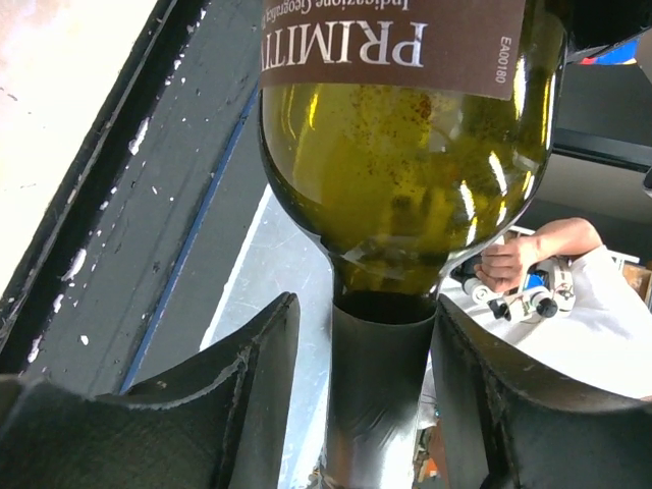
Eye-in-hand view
**Question:** please estimate depth for the spot at pixel column 642, row 58
I need it in m.
**Answer:** approximately 0.888m

**Question:** quick check: the spot at pixel column 535, row 449 or the spot at pixel column 304, row 250 closer to cam?
**Answer:** the spot at pixel column 535, row 449

**Question:** I'd like the distance from the camera to the spot at pixel column 374, row 86. I need it in m.
**Answer:** approximately 0.083m

**Question:** Estimate depth: the spot at pixel column 625, row 122. I need it in m.
**Answer:** approximately 3.880m

